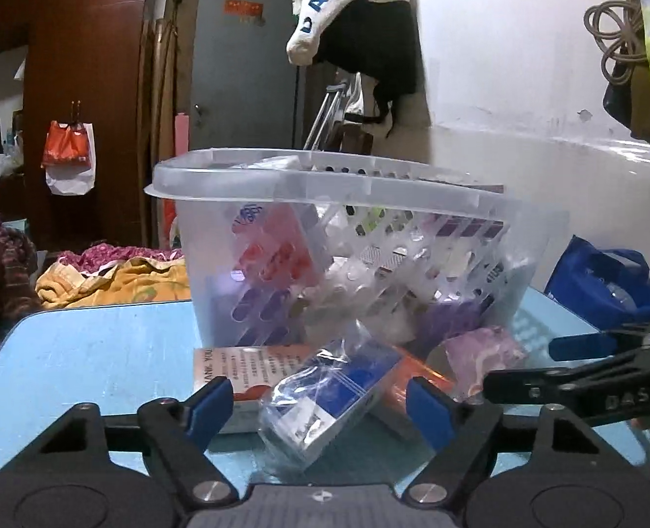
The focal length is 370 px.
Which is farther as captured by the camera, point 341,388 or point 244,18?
point 244,18

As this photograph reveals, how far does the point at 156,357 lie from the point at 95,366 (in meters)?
0.045

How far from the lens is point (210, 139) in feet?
7.697

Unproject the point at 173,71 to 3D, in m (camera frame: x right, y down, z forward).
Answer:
(-1.029, -1.366, 2.136)

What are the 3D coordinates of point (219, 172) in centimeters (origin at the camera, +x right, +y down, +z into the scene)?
(-4.9, -4.3, 16.3)

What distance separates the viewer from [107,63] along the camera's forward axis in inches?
64.04

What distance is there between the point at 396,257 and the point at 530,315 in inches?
9.46

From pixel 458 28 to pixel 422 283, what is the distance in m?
1.139

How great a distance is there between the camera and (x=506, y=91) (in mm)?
839

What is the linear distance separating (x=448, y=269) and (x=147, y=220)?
7.463 ft

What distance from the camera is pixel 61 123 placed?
5.341 ft

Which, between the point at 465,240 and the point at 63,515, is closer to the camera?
the point at 63,515

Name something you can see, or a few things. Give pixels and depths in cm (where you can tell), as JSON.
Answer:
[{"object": "blue table", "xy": [88, 344], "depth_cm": 22.6}, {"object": "bagged blue-and-white box", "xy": [333, 398], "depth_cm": 13.7}, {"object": "white card box", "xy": [245, 368], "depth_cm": 18.7}, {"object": "clear plastic basket", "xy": [221, 182]}, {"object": "blue bag", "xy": [608, 279], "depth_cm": 59.5}]

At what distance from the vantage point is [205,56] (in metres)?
2.109

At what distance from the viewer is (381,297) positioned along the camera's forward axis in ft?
0.720

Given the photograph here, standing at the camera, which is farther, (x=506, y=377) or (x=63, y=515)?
(x=506, y=377)

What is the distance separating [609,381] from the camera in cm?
11.5

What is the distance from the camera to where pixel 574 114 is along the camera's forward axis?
25.82 inches
